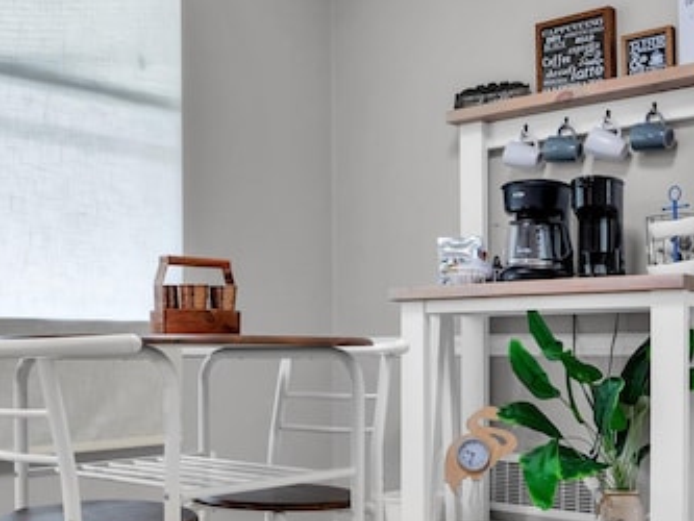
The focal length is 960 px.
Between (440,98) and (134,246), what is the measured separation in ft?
4.20

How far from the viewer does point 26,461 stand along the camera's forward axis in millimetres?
1578

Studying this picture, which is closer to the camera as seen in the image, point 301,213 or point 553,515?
point 553,515

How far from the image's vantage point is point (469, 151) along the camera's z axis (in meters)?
3.46

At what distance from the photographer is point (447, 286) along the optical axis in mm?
2964

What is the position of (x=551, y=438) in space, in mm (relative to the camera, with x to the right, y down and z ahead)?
(618, 544, 2957)

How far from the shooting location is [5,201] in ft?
9.11

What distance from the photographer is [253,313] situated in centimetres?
358

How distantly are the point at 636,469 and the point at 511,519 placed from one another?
2.00 feet

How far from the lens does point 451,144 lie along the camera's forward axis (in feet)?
11.8

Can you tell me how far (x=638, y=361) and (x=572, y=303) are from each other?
0.26 metres

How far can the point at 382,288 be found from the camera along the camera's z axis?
12.4 feet

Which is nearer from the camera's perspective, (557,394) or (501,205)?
(557,394)

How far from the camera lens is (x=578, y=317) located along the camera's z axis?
3.16m

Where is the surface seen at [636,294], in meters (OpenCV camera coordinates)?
(0.75, 0.09, 2.60)

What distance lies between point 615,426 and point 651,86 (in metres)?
1.02

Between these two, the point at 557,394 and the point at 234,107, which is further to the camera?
the point at 234,107

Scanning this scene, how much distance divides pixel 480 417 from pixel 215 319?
4.62 ft

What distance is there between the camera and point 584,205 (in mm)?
2950

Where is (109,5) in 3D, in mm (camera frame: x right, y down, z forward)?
(-768, -820, 3131)

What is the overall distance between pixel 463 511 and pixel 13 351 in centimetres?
215
